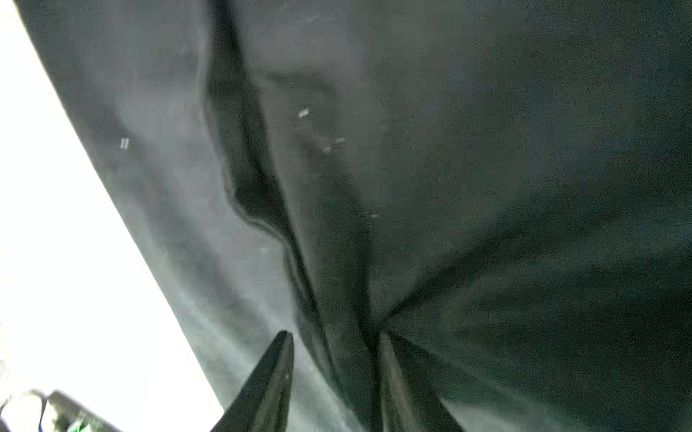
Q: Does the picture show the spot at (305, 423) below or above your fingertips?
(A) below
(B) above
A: A
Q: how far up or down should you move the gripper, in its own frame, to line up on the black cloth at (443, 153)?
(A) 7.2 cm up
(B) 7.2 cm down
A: A
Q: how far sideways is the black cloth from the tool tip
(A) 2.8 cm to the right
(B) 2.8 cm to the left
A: A
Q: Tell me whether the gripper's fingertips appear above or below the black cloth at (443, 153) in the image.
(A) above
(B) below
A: B
